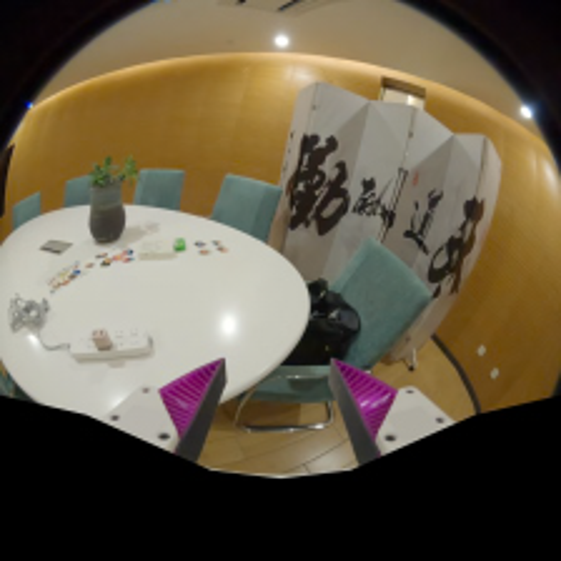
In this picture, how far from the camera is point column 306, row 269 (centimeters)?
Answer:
189.8 centimeters
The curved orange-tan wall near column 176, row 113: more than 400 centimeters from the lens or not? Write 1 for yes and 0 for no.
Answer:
0
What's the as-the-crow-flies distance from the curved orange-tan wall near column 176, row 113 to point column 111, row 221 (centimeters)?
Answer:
239.9 centimeters
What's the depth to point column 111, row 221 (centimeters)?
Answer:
70.4 centimeters
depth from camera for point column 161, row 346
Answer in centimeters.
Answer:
44.4 centimeters
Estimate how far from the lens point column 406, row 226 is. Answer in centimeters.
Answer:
130.9 centimeters
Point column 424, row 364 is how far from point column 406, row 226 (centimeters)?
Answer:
135.5 centimeters
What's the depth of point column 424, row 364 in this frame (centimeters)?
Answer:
167.4 centimeters
